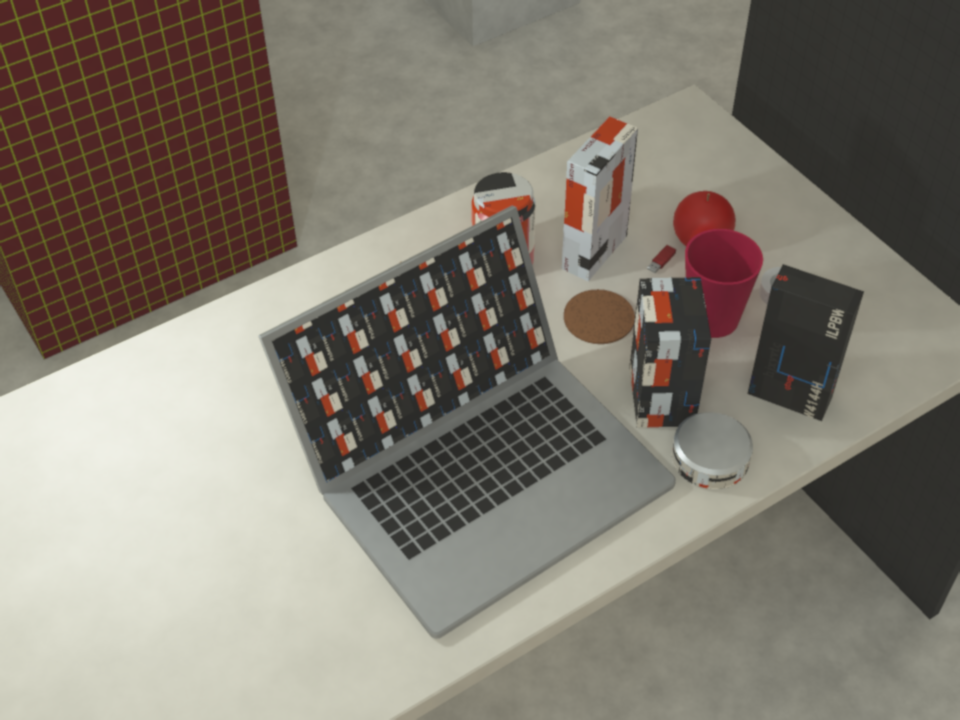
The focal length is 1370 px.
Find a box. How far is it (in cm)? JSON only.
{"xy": [669, 350], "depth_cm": 143.3}
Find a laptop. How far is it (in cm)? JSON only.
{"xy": [456, 425], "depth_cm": 152.4}
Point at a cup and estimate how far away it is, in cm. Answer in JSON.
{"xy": [726, 266], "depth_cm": 161.8}
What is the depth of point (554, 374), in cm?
157.1
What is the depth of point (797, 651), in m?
2.14
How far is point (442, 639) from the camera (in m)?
1.37
